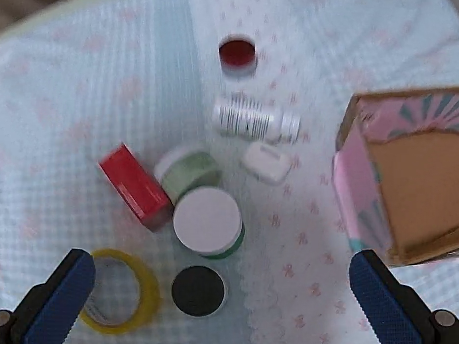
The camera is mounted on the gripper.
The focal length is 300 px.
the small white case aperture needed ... 6.0 cm
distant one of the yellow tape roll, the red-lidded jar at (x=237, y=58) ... The red-lidded jar
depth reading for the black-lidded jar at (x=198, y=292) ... 27.9 cm
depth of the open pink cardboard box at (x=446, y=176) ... 31.6 cm
